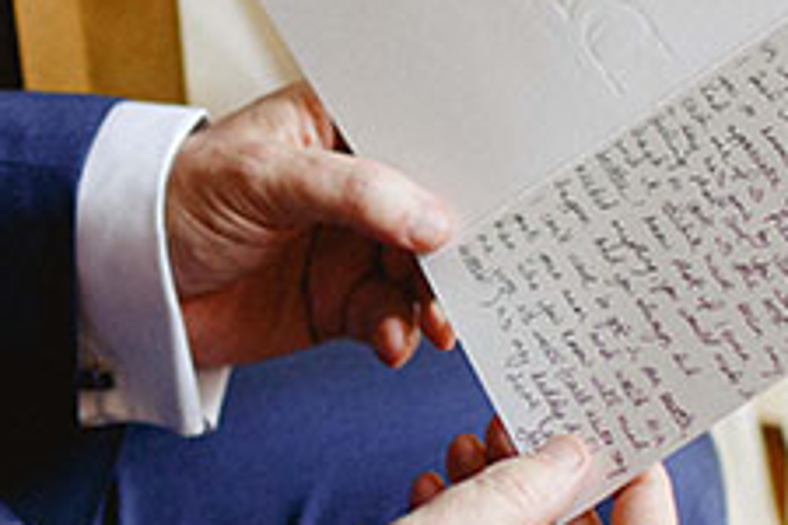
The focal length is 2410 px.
**Question:** From this vantage point, how far off is the folded greeting card? A rough figure will do. Write numbers in words.
**Answer:** seventy-six centimetres

